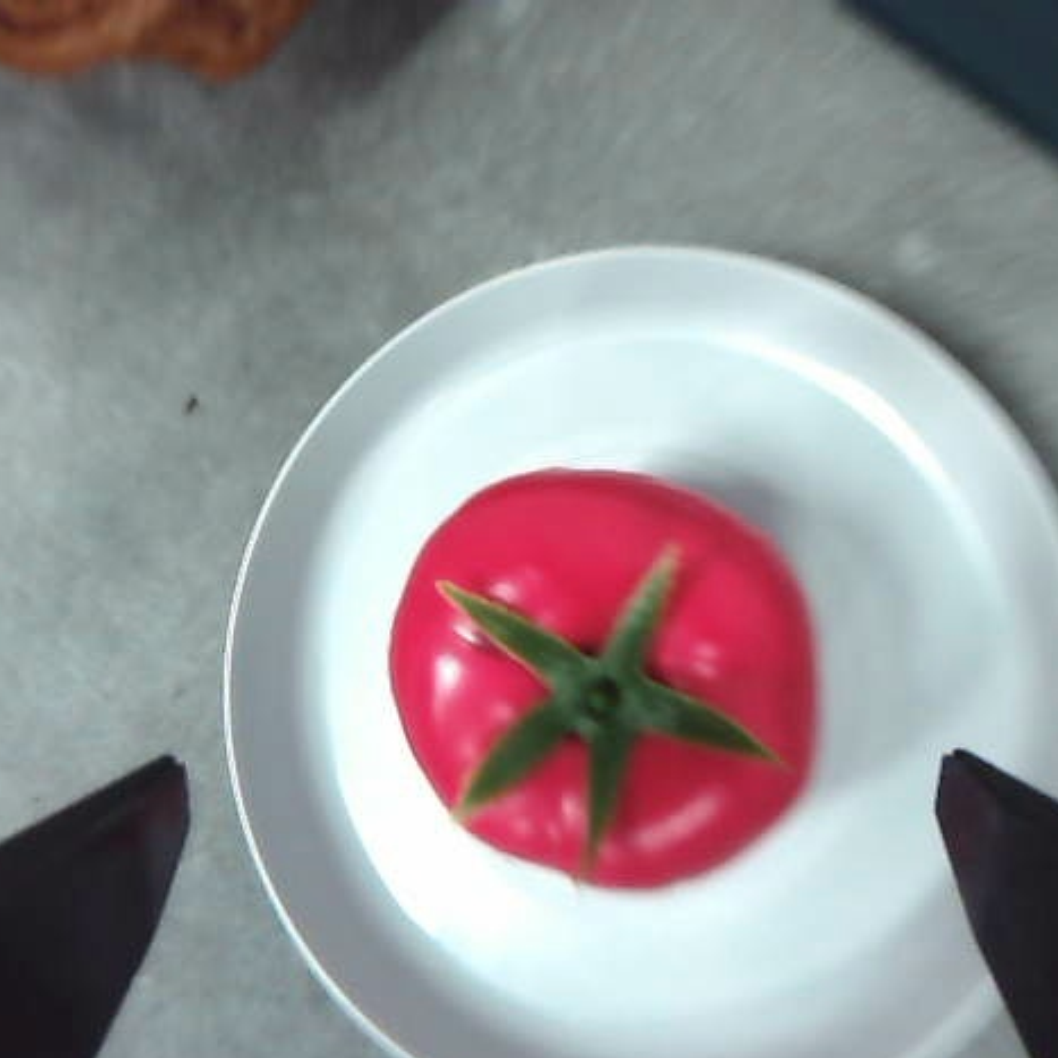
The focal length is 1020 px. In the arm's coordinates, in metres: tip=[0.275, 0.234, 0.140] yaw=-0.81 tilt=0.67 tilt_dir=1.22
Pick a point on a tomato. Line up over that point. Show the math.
Tomato: pixel (606, 676)
Going straight down, the gripper lands at: (659, 782)
Gap right in the picture ~ -0.007 m
Gap up in the picture ~ 0.017 m
Picture right, in the arm's axes = (cos(yaw), sin(yaw)) = (cos(-0.81), sin(-0.81)) = (0.689, -0.724)
Picture up, in the arm's axes = (-sin(yaw), cos(yaw)) = (0.724, 0.689)
Move = gap right * picture right + gap up * picture up = -0.007 * (0.689, -0.724) + 0.017 * (0.724, 0.689) = (0.007, 0.017) m
New position = tip + move = (0.275, 0.234) + (0.007, 0.017) = (0.282, 0.251) m
Distance to move = sqrt(0.007**2 + 0.017**2) = 0.018 m
Already lined up (within 0.02 m)? 0.018 < 0.02, so yes
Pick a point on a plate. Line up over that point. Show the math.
Plate: pixel (284, 590)
Going straight down, the gripper lands at: (659, 782)
Gap right in the picture ~ -0.103 m
Gap up in the picture ~ 0.043 m
Picture right, in the arm's axes = (cos(yaw), sin(yaw)) = (cos(-0.81), sin(-0.81)) = (0.689, -0.724)
Picture up, in the arm's axes = (-sin(yaw), cos(yaw)) = (0.724, 0.689)
Move = gap right * picture right + gap up * picture up = -0.103 * (0.689, -0.724) + 0.043 * (0.724, 0.689) = (-0.040, 0.104) m
New position = tip + move = (0.275, 0.234) + (-0.040, 0.104) = (0.235, 0.338) m
Distance to move = sqrt((-0.040)**2 + 0.104**2) = 0.111 m
Already lined up (within 0.02 m)? 0.111 >= 0.02, so no
